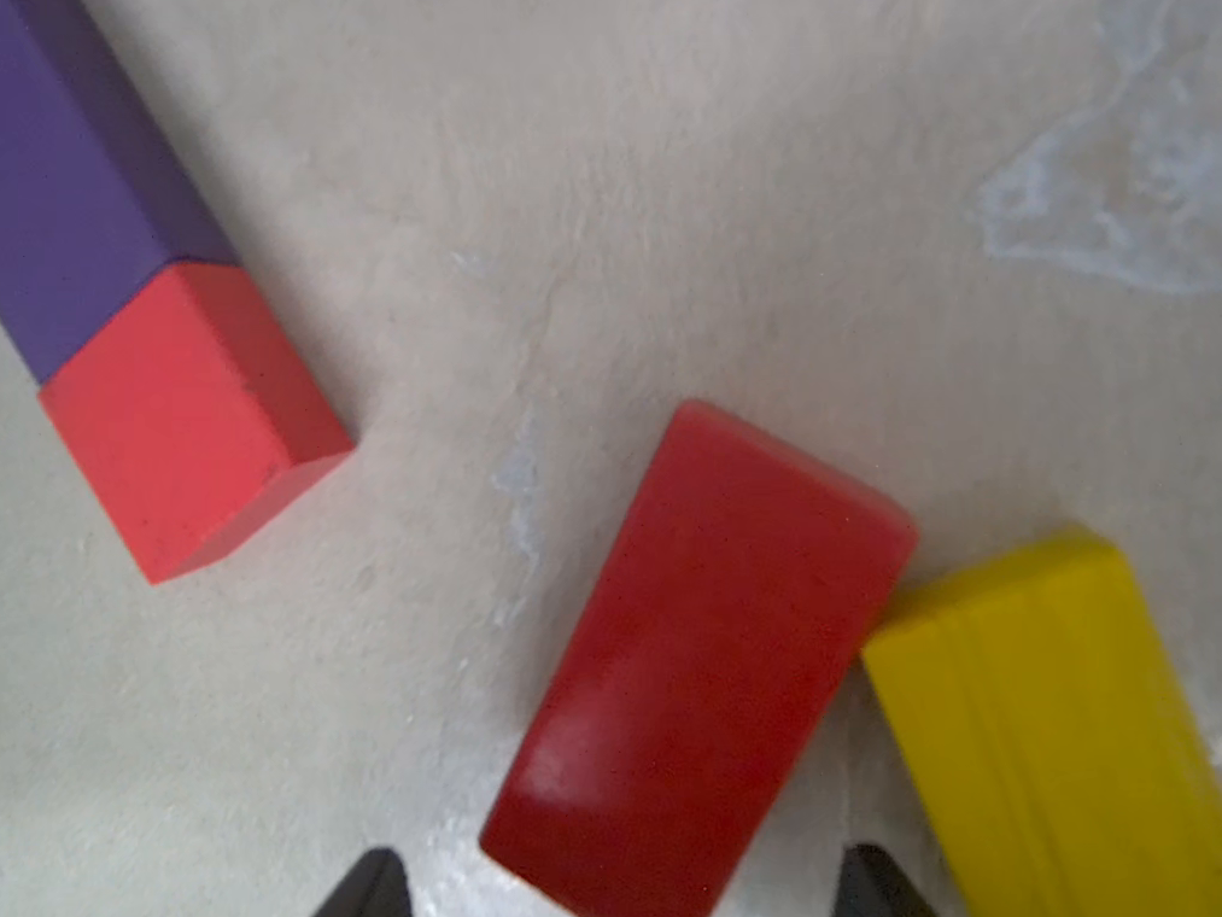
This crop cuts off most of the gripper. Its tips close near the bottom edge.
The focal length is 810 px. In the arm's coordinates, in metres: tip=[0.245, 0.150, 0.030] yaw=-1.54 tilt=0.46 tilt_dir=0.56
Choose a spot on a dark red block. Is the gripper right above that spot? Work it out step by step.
Dark red block: at (702, 681)
Where the gripper would land: (637, 882)
Offset right in the picture: about 0.008 m
Offset up in the picture: about 0.025 m
Picture right, in the arm's axes = (cos(yaw), sin(yaw)) = (cos(-1.54), sin(-1.54)) = (0.031, -1.000)
Picture up, in the arm's axes = (-sin(yaw), cos(yaw)) = (1.000, 0.031)
Move = offset right * picture right + offset up * picture up = 0.008 * (0.031, -1.000) + 0.025 * (1.000, 0.031) = (0.025, -0.007) m
New position = tip + move = (0.245, 0.150) + (0.025, -0.007) = (0.270, 0.143) m
Length of the move = sqrt(0.025^2 + (-0.007)^2) = 0.026 m
Lined up (within 0.02 m)? 0.026 >= 0.02, so no
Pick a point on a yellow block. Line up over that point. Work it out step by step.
Yellow block: at (1095, 828)
Where the gripper would land: (637, 882)
Offset right in the picture: about 0.051 m
Offset up in the picture: about 0.012 m
Picture right, in the arm's axes = (cos(yaw), sin(yaw)) = (cos(-1.54), sin(-1.54)) = (0.031, -1.000)
Picture up, in the arm's axes = (-sin(yaw), cos(yaw)) = (1.000, 0.031)
Move = offset right * picture right + offset up * picture up = 0.051 * (0.031, -1.000) + 0.012 * (1.000, 0.031) = (0.014, -0.051) m
New position = tip + move = (0.245, 0.150) + (0.014, -0.051) = (0.259, 0.099) m
Length of the move = sqrt(0.014^2 + (-0.051)^2) = 0.053 m
Lined up to begin with (within 0.02 m)? 0.053 >= 0.02, so no
